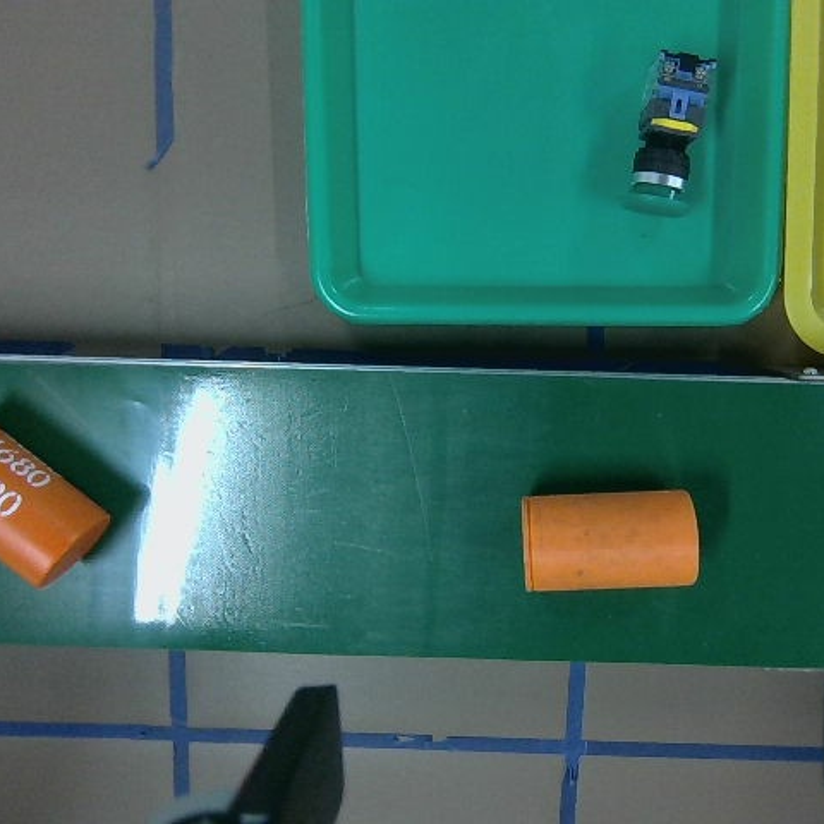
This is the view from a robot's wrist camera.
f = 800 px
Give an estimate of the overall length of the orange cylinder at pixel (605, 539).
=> 0.082 meters
